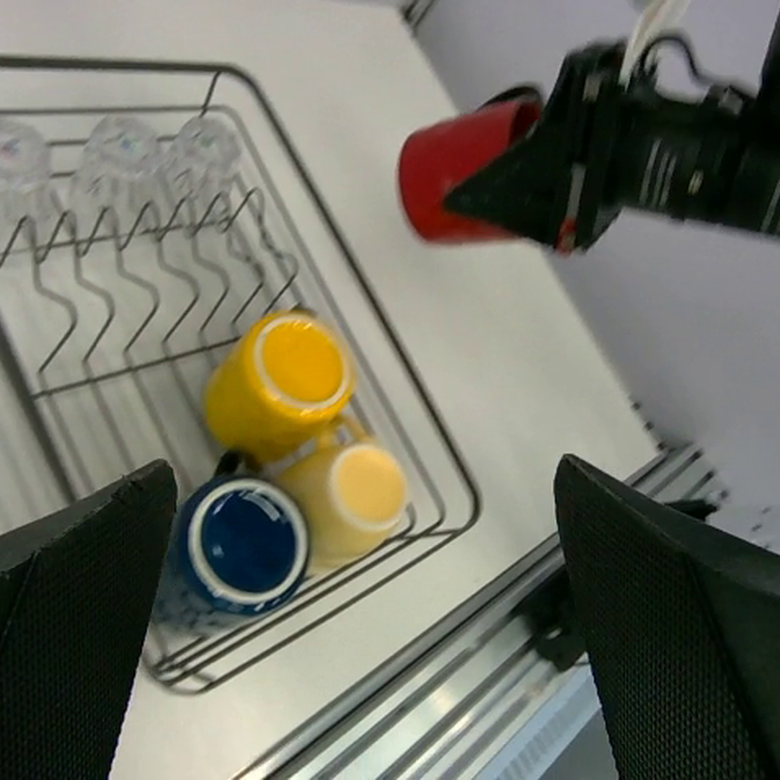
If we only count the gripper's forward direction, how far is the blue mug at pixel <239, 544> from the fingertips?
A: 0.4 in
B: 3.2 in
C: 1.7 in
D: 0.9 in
B
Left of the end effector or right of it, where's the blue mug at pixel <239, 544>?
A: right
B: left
B
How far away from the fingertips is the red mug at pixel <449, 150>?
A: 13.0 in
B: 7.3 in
A
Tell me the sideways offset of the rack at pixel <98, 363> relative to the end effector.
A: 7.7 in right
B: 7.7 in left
B
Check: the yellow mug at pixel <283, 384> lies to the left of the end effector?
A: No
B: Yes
B
